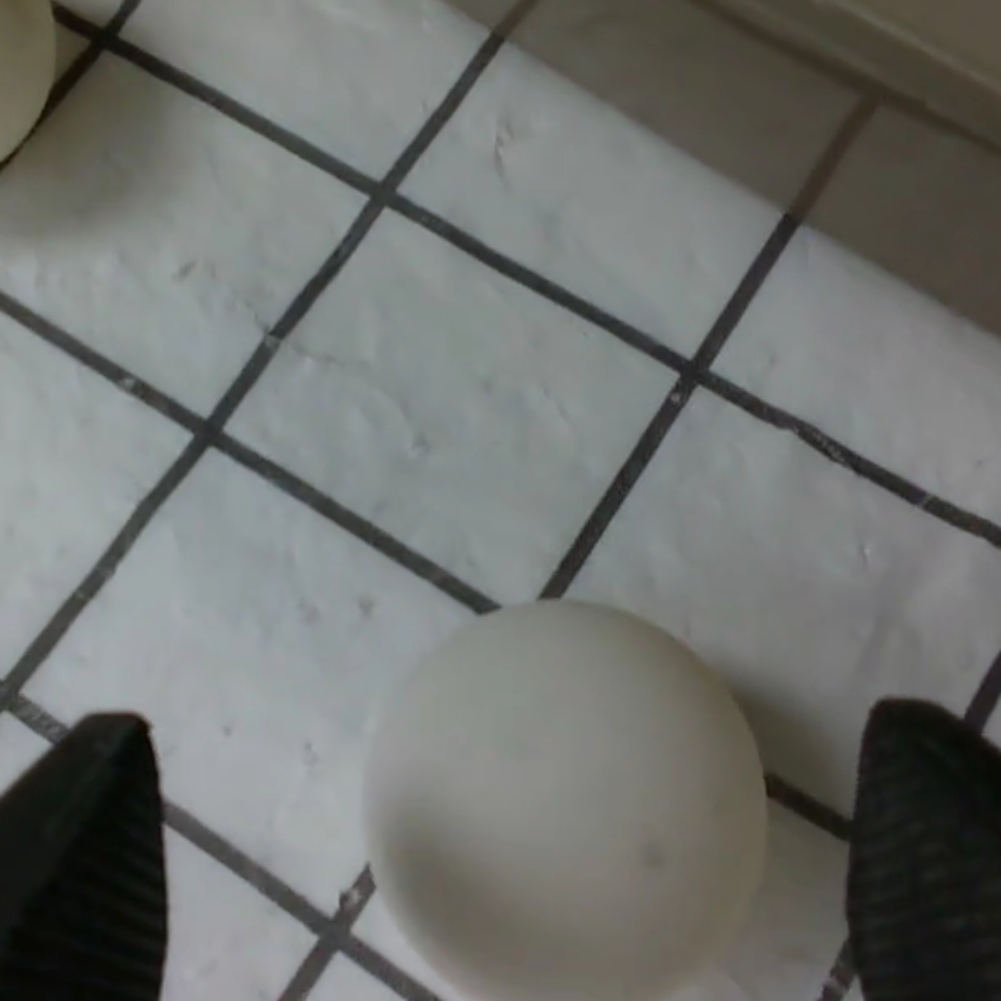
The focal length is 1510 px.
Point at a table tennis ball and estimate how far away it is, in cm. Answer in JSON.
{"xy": [564, 764], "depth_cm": 13.8}
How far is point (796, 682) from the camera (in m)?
0.176
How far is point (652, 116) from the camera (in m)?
0.201
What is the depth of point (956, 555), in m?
0.181
